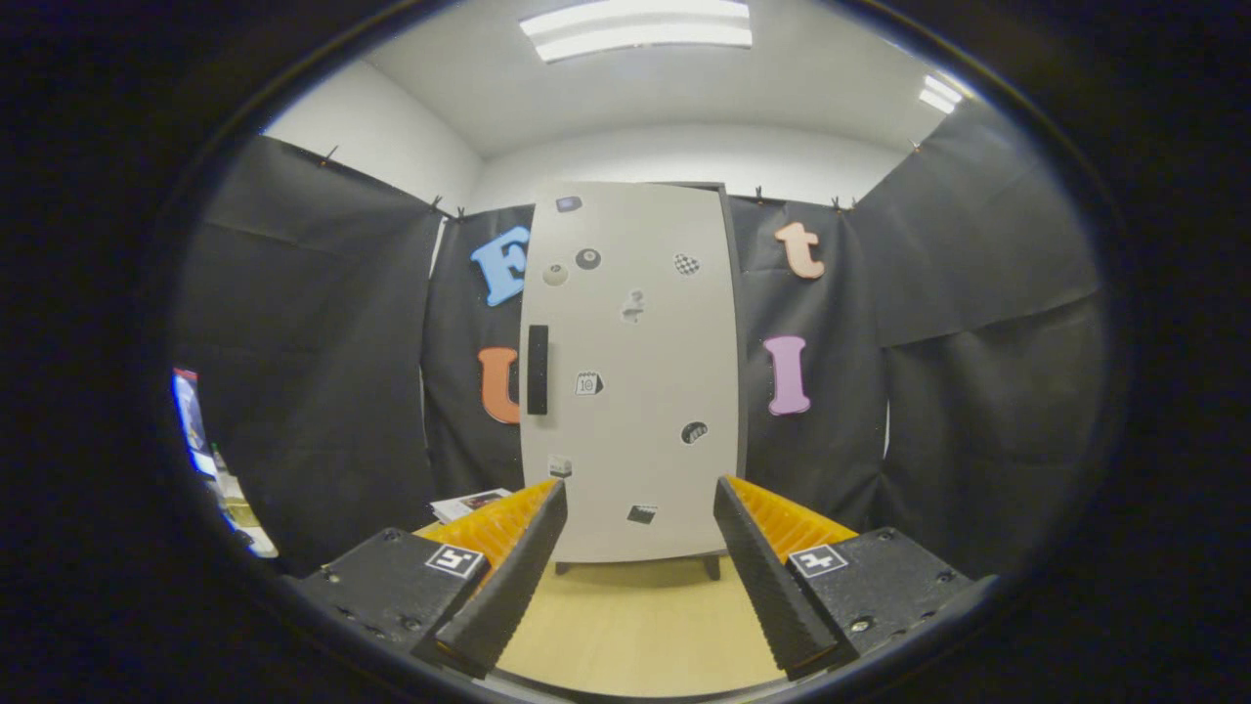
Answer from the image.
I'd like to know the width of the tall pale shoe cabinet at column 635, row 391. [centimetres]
34.5
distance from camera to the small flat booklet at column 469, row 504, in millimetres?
723
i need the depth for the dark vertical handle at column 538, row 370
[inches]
17.7
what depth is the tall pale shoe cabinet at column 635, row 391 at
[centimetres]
48.7
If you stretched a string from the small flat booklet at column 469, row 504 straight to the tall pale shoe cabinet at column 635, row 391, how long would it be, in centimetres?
64.9
